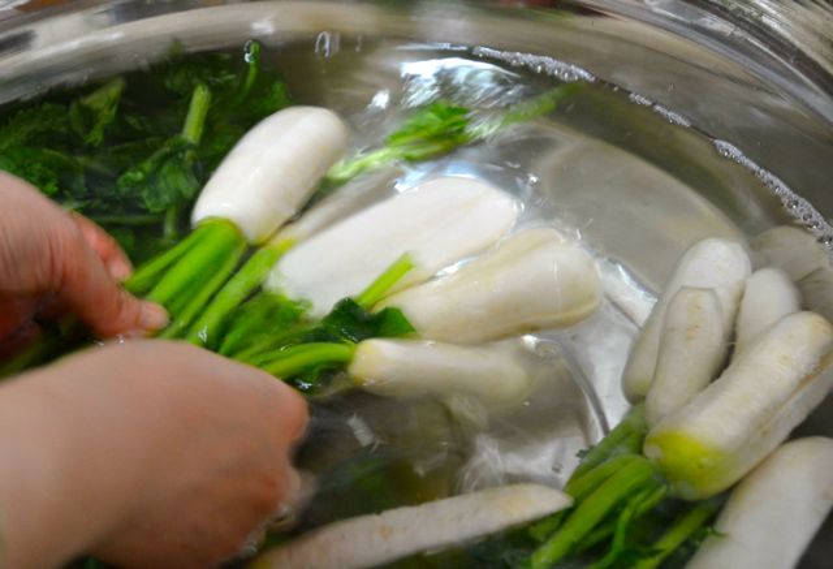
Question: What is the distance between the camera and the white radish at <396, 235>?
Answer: The white radish at <396, 235> is at a depth of 63.6cm.

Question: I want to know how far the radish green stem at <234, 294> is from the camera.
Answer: The radish green stem at <234, 294> lies at roughly 60.4cm from the camera.

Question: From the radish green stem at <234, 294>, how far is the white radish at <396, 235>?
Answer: distance from the radish green stem at <234, 294> to the white radish at <396, 235> is roughly 8.5cm

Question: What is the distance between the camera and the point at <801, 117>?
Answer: The point at <801, 117> has a depth from the camera of 64.7cm.

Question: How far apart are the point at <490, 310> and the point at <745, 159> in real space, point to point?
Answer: The estimated distance from the point at <745, 159> to the point at <490, 310> is 17.7cm.

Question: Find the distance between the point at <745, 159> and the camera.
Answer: Relative to the camera, the point at <745, 159> sits at a depth of 68.4cm.

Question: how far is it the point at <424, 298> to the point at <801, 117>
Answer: The point at <424, 298> and the point at <801, 117> are 20.9cm apart.

